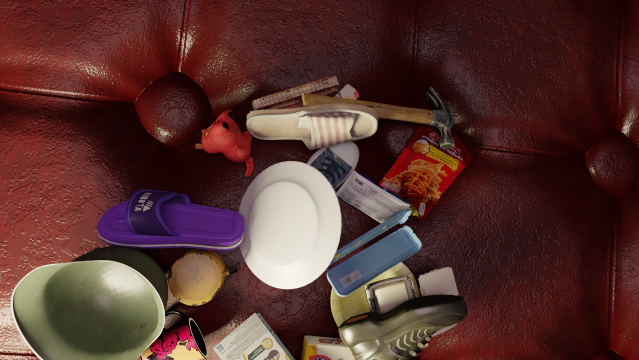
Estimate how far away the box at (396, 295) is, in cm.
91.1
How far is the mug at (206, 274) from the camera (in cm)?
87.5
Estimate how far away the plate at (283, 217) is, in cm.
86.8
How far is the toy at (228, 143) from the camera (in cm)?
92.7
